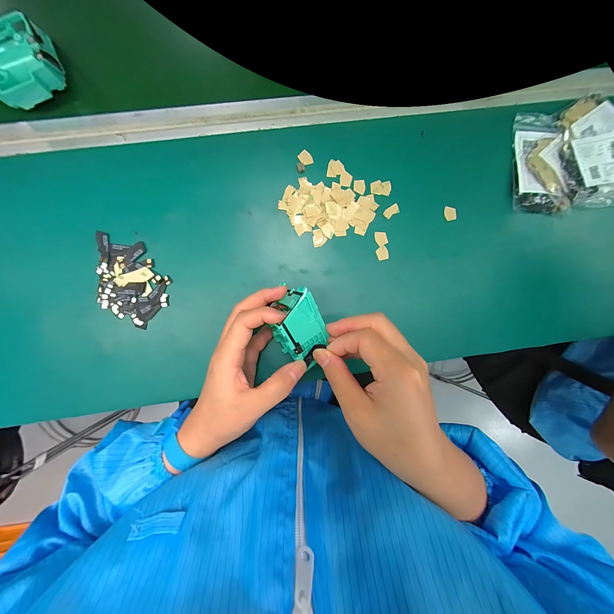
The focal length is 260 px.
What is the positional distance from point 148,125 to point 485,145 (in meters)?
0.397

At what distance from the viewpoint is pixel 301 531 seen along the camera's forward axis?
169mm

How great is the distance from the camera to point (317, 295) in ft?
1.022

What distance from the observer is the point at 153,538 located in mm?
183

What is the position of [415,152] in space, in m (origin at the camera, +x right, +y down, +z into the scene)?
(0.131, -0.187, 0.313)

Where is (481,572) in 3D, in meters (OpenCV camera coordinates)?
(0.106, 0.162, 0.157)

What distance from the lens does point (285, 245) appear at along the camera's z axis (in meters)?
0.308

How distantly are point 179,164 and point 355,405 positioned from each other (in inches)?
12.62

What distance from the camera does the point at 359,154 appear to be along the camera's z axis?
311 millimetres

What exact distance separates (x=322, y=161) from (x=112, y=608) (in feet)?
1.345

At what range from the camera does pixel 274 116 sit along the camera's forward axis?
30.6 centimetres

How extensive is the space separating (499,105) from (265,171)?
29.7cm

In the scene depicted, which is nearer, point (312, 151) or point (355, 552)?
point (355, 552)

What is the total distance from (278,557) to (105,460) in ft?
0.677

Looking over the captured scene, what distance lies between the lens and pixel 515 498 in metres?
0.218

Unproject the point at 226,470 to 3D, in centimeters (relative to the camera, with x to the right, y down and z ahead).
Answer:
(-6.7, 13.8, 21.7)

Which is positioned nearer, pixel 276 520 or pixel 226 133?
pixel 276 520

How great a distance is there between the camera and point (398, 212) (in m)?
0.314

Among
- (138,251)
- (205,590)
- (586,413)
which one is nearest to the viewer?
(205,590)

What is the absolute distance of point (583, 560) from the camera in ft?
0.696

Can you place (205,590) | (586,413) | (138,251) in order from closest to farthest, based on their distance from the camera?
(205,590), (138,251), (586,413)

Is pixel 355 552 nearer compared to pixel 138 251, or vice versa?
pixel 355 552

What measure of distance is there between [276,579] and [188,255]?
0.292 metres
